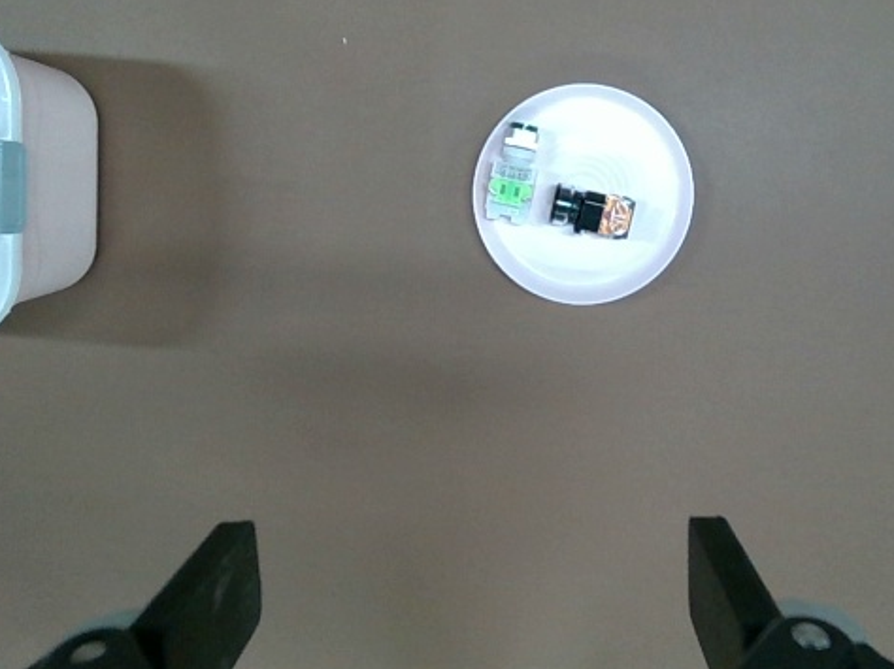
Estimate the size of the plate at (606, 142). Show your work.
True span ≈ 18.4 cm
Edge pixels: (583, 85), (583, 304)
Apparent span = 304 − 85 = 219 px
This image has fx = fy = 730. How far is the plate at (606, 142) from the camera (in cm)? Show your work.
Depth = focal length × true span / apparent span = 730 × 18.4 / 219 = 61.3 cm
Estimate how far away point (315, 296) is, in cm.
65.3
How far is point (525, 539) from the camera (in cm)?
66.5
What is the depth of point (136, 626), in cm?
11.6
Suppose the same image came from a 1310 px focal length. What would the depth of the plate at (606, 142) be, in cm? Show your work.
Depth = focal length × true span / apparent span = 1310 × 18.4 / 219 = 110.1 cm
